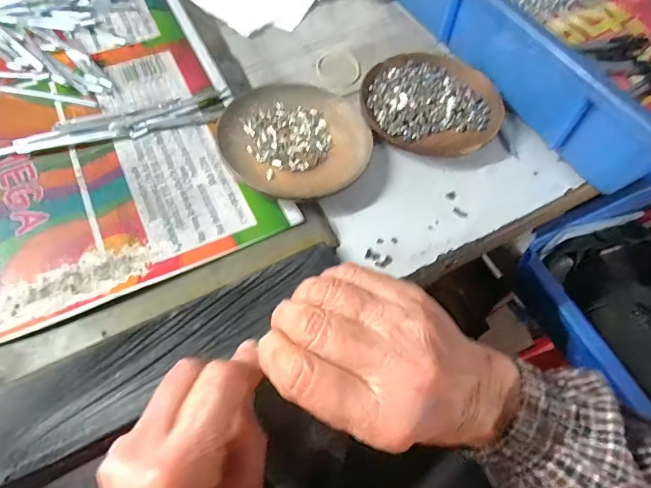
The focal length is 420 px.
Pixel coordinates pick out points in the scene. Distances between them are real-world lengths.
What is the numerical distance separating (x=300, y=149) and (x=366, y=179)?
57 mm

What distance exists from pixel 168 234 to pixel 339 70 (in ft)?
0.710

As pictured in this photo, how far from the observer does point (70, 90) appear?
1.137 feet

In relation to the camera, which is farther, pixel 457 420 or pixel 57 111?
pixel 57 111

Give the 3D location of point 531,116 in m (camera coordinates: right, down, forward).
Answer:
(0.170, -0.105, 0.348)

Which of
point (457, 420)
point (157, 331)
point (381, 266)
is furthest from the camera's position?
point (381, 266)

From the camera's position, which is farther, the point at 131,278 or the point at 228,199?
the point at 228,199

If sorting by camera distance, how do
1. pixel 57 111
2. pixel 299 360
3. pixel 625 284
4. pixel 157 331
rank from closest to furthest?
pixel 299 360 → pixel 157 331 → pixel 57 111 → pixel 625 284

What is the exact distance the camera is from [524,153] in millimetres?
348

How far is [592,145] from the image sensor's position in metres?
0.308

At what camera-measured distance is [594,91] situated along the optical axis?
27.8cm

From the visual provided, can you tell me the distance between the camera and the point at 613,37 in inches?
16.60

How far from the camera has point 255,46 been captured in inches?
15.56

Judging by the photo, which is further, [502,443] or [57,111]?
[57,111]

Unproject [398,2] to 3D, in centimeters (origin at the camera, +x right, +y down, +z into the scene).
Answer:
(7.6, -24.9, 43.5)

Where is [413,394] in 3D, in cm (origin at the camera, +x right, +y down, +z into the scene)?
(3.4, 5.7, 16.1)

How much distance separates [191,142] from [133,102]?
0.067 meters

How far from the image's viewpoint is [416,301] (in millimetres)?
186

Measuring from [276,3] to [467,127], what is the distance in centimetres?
23.1

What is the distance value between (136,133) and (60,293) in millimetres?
136

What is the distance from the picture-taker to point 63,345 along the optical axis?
0.802ft

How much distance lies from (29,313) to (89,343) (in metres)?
0.044

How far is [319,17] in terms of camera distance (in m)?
0.424
